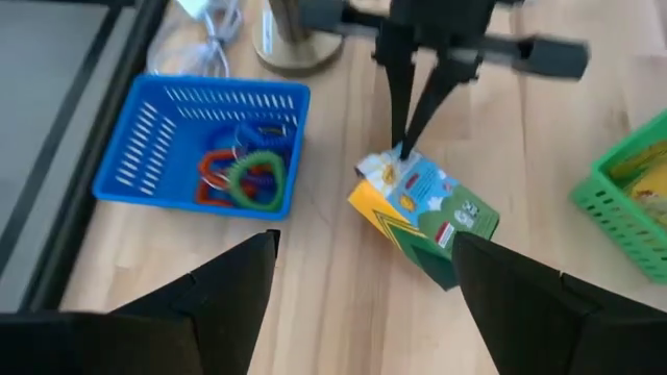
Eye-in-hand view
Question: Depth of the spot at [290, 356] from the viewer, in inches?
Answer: 10.2 inches

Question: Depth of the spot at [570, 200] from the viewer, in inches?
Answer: 11.1 inches

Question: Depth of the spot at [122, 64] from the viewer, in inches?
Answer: 13.7 inches

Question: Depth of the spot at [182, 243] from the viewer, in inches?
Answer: 11.7 inches

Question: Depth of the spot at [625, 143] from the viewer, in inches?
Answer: 9.1 inches

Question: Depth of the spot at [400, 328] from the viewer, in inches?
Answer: 10.2 inches

